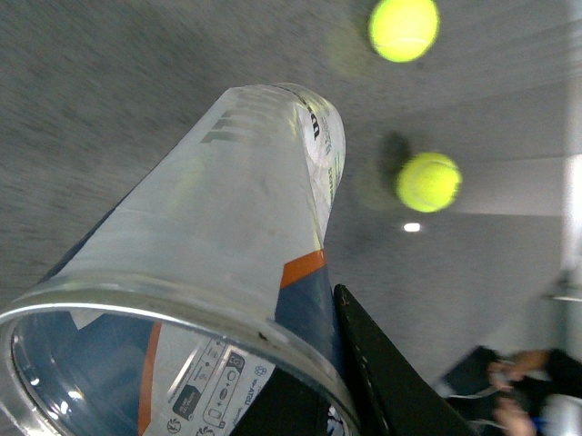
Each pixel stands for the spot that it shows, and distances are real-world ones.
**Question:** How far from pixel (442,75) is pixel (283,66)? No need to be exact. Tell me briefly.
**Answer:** Going straight from pixel (283,66) to pixel (442,75) covers 0.28 meters.

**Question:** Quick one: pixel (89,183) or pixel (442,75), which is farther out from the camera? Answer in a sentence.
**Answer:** Comparing pixel (89,183) and pixel (442,75), the more distant object is pixel (442,75).

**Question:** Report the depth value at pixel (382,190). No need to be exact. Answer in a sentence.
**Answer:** In this image, the depth of pixel (382,190) is roughly 0.41 meters.

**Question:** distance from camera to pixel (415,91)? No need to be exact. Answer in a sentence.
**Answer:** Seen from the camera, pixel (415,91) lies at a depth of 0.45 meters.

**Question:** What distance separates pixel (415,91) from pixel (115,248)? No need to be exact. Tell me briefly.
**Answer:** Pixel (415,91) and pixel (115,248) sit about 0.45 meters from each other.

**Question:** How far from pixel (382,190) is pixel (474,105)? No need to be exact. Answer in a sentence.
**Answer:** The segment joining pixel (474,105) and pixel (382,190) has a length of 0.27 meters.

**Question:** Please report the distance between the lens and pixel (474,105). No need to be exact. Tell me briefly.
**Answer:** Pixel (474,105) appears at a camera distance of 0.56 meters.

